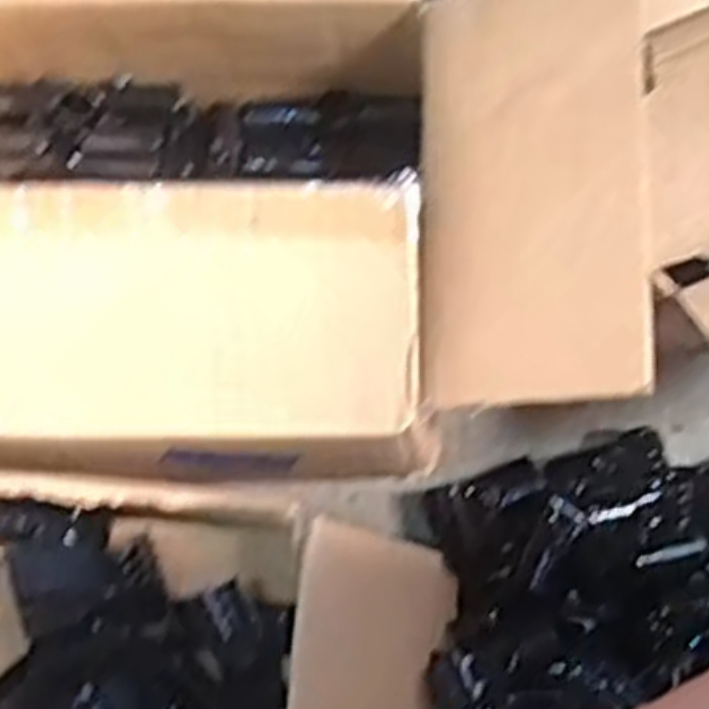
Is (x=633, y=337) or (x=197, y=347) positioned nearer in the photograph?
(x=633, y=337)

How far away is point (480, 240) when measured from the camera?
69.3 centimetres

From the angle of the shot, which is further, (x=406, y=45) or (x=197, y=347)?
(x=406, y=45)

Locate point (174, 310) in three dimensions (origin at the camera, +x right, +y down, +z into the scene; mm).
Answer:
(-101, -23, 693)

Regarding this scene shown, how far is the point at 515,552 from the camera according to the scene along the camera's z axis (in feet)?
2.431

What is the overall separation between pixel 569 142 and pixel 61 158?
34.5 centimetres

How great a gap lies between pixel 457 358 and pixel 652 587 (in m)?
0.200

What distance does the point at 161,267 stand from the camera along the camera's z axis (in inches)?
27.20

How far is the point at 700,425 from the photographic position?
2.570 feet

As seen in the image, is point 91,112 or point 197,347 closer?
point 197,347

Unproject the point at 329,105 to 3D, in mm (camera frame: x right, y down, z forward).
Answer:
(-15, -174, 855)

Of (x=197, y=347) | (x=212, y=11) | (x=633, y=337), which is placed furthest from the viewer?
(x=212, y=11)

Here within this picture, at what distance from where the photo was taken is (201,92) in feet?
2.793

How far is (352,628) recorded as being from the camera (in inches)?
26.58

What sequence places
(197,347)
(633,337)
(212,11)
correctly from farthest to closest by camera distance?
(212,11), (197,347), (633,337)

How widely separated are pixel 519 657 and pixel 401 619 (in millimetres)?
75

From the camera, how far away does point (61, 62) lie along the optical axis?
83.0 cm

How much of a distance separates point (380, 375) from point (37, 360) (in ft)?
0.648

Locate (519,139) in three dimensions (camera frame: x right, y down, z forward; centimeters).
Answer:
(9.8, -12.6, 69.8)

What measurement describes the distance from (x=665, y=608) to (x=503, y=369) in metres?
0.192

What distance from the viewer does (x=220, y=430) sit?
2.268 ft

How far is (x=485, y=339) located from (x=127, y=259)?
0.683ft

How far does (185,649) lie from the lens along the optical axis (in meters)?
0.683
